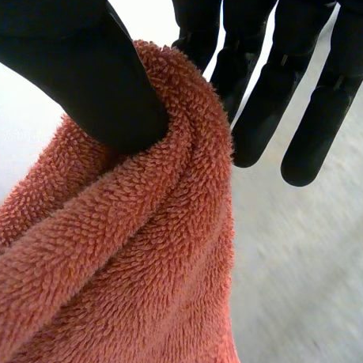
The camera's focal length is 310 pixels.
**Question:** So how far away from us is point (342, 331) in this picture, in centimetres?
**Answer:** 56.7 cm

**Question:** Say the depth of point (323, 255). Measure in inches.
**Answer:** 26.3 in

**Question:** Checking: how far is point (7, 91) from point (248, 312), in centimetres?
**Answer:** 70.0 cm

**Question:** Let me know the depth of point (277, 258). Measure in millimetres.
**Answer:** 711 mm

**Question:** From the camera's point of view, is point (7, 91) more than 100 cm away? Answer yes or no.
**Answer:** no

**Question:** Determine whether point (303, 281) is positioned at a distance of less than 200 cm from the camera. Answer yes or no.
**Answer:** yes

